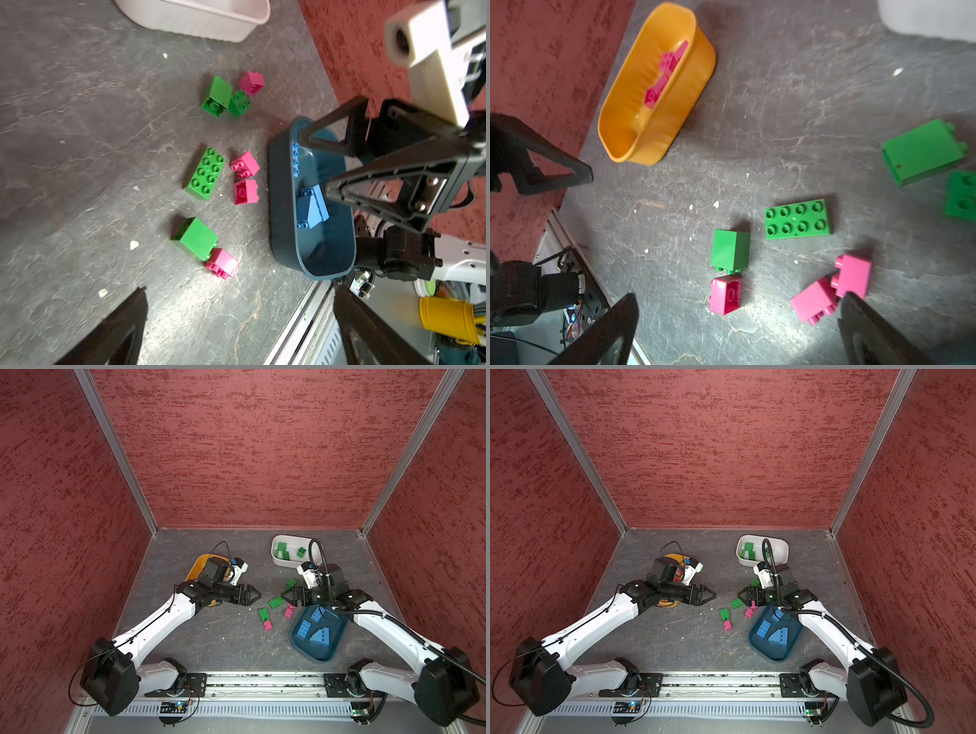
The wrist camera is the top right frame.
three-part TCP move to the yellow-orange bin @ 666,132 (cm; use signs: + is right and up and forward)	-11, 0, 29
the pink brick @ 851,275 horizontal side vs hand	right
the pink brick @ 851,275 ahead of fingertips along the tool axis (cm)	6
